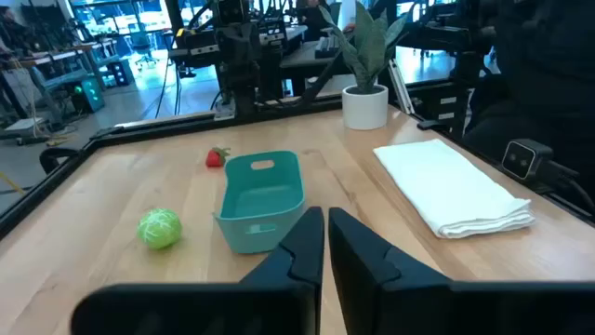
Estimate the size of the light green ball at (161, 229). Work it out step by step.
Physical size ≈ 4.9 cm
Opposite edges: (146, 214), (174, 242)
Size in pixels = sqrt((174 - 146)^2 + (242 - 214)^2) = 40 px
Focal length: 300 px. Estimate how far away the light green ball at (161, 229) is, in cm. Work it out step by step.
Distance = focal length * physical size / size in pixels = 300 * 4.9 / 40 = 36.8 cm
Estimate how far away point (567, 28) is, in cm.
40.5
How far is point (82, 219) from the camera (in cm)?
45.3
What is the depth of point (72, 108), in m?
4.17
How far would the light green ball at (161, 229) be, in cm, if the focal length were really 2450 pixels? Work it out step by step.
Distance = focal length * physical size / size in pixels = 2450 * 4.9 / 40 = 300.1 cm
